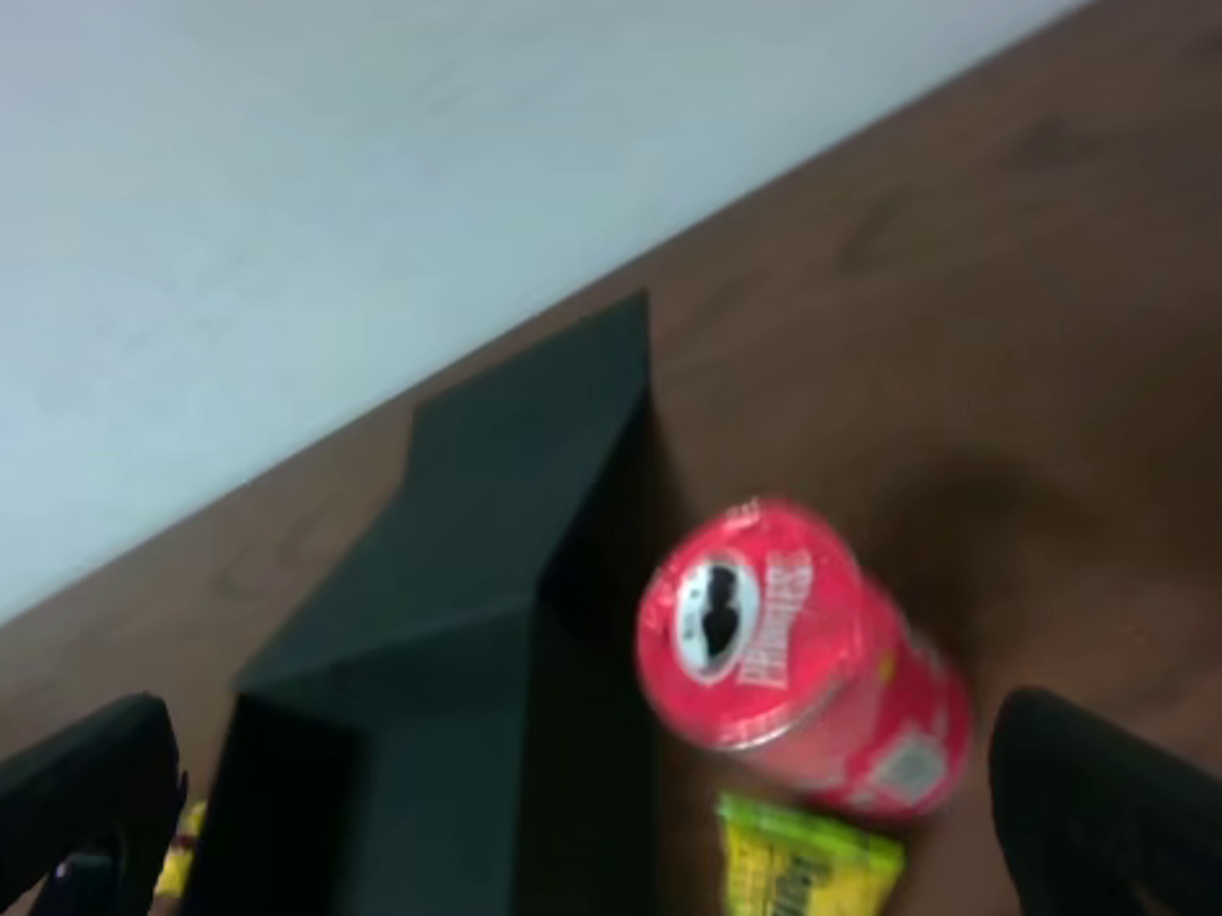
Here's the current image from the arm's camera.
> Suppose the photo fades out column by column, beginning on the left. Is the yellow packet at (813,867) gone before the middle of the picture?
No
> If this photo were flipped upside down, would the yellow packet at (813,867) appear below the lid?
No
